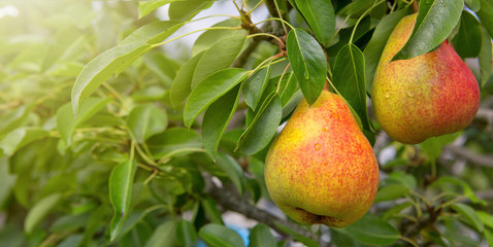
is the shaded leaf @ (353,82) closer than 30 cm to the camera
No.
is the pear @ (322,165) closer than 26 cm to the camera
No.
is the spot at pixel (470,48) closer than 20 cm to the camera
No.
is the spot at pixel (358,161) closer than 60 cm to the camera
Yes.
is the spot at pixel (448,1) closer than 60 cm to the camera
Yes.
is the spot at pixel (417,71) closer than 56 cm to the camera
Yes.
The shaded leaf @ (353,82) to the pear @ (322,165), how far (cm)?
Roughly 8.4 cm.
